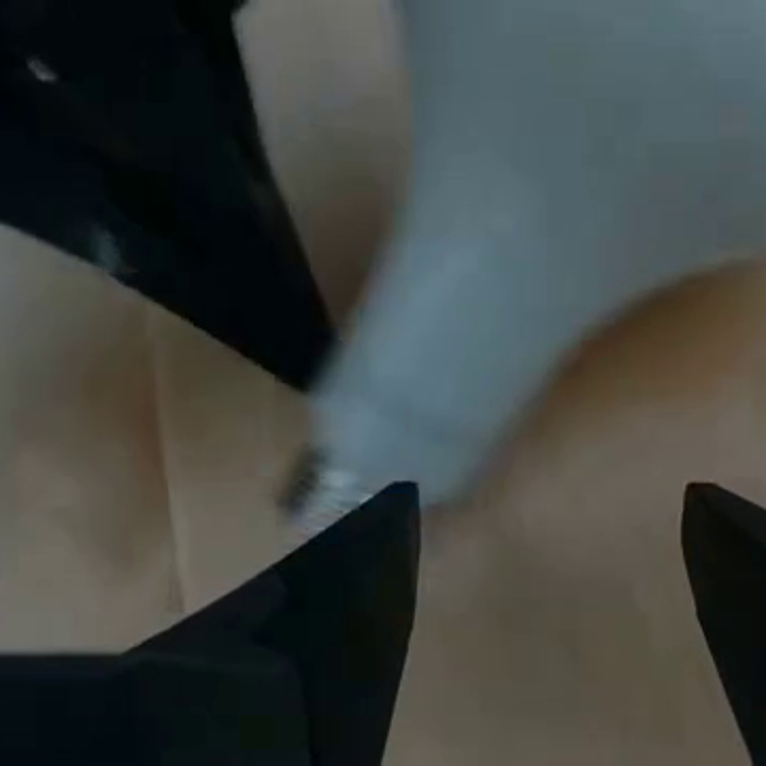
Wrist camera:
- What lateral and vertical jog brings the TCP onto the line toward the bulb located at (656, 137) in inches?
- 0.5 inches to the right / 2.1 inches up
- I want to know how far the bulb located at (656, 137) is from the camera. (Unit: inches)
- 3.8 inches
